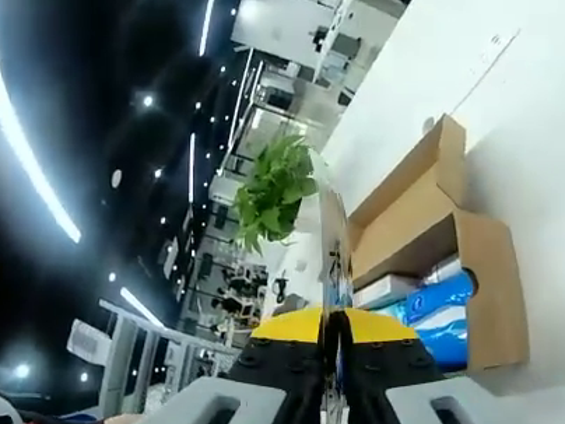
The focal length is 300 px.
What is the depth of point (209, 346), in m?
1.872
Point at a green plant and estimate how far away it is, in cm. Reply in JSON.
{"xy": [269, 199], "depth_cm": 81.2}
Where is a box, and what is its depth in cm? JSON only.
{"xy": [424, 209], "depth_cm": 34.8}
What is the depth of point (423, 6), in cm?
72.9
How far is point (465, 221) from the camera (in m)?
0.257
